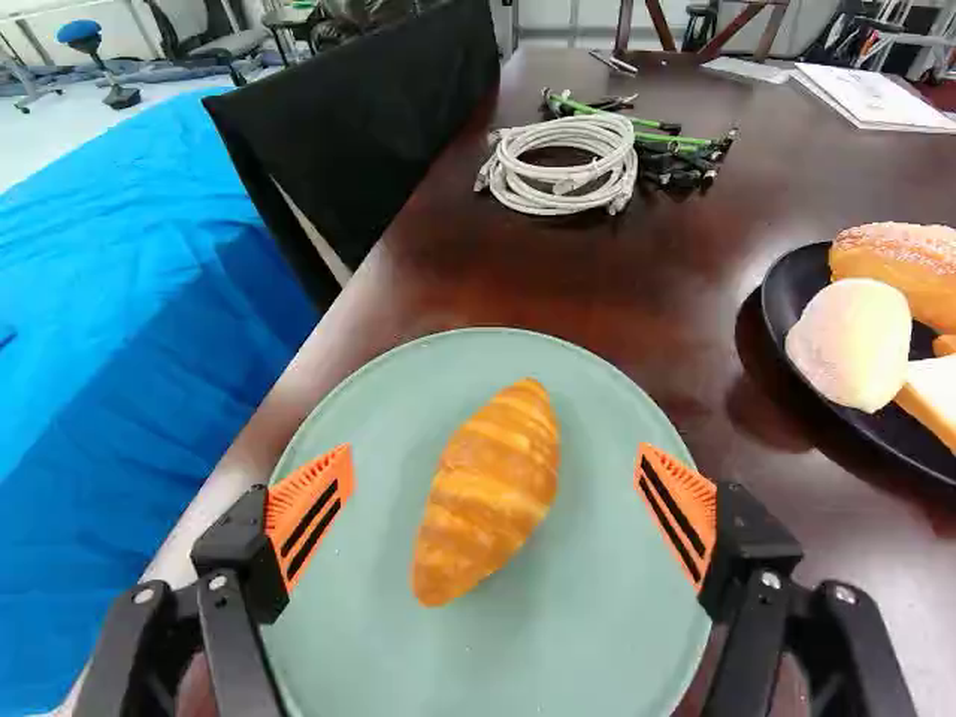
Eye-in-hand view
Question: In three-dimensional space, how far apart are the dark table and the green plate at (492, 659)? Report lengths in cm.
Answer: ~34.6 cm

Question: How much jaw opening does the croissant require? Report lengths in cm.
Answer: ~6.3 cm

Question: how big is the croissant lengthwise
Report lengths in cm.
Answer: ~13.2 cm

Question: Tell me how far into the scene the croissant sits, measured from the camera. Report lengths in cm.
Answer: ~18.2 cm

